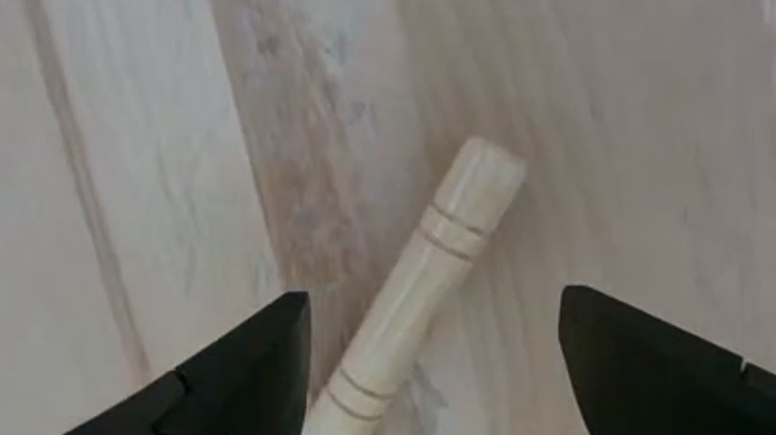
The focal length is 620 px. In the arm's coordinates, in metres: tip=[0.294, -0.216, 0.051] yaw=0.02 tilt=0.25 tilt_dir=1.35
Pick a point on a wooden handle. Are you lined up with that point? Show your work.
Wooden handle: pixel (485, 176)
Where the gripper would land: (408, 266)
Error right in the picture ~ 0.017 m
Error up in the picture ~ 0.022 m
Picture right, in the arm's axes = (cos(yaw), sin(yaw)) = (cos(0.02), sin(0.02)) = (1.000, 0.020)
Picture up, in the arm's axes = (-sin(yaw), cos(yaw)) = (-0.020, 1.000)
Move = error right * picture right + error up * picture up = 0.017 * (1.000, 0.020) + 0.022 * (-0.020, 1.000) = (0.017, 0.022) m
Goal = tip + move = (0.294, -0.216) + (0.017, 0.022) = (0.311, -0.194) m
Length of the move = sqrt(0.017**2 + 0.022**2) = 0.028 m
Lined up (within 0.02 m)? 0.028 >= 0.02, so no
